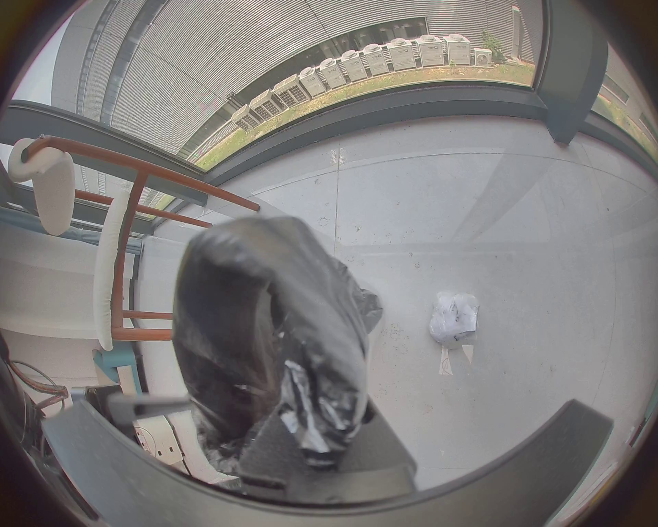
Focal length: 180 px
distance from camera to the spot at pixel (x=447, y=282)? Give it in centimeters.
The spot at pixel (x=447, y=282) sits about 31.7 cm away.
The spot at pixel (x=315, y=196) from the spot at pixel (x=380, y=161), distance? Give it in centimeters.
That's roughly 20.0 cm.
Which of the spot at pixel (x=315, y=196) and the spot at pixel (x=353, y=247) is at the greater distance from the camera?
Probably the spot at pixel (x=315, y=196).
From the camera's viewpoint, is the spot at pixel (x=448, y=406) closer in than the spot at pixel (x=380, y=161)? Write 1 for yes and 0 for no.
1
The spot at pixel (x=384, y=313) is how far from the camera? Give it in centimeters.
37.1 cm, roughly.
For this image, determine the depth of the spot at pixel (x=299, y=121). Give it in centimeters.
Around 48.6 cm.
